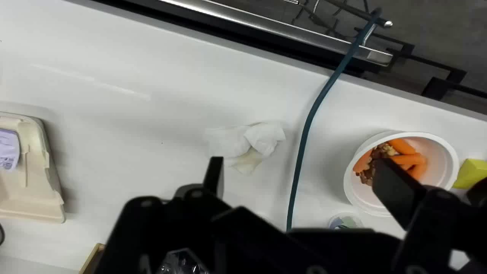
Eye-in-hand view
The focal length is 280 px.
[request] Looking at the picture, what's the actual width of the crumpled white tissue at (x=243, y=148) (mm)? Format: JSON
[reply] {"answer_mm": 109}
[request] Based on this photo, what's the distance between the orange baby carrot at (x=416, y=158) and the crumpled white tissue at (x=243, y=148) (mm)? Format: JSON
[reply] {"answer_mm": 260}
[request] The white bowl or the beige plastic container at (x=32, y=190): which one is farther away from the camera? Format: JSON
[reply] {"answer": "beige plastic container"}
